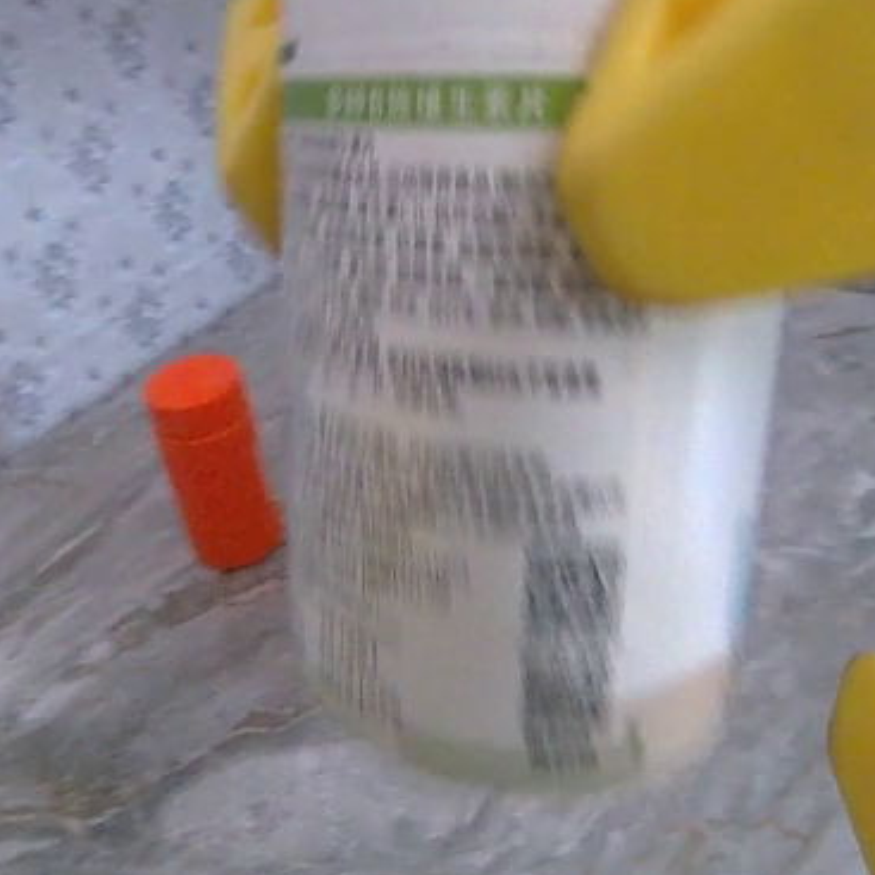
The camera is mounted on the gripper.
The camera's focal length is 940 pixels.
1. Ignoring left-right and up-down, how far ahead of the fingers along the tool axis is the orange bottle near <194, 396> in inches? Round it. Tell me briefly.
13 inches forward.
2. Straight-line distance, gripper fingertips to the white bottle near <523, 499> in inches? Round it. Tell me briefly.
About 1 inch straight-line.
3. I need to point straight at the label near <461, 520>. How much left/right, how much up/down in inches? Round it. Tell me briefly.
About 0 inches right and 1 inch up.
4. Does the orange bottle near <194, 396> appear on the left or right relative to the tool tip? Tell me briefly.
I'd say left.
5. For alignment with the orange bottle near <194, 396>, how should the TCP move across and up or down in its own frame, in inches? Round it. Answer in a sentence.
It's 3 inches left and 6 inches down in the gripper's frame.
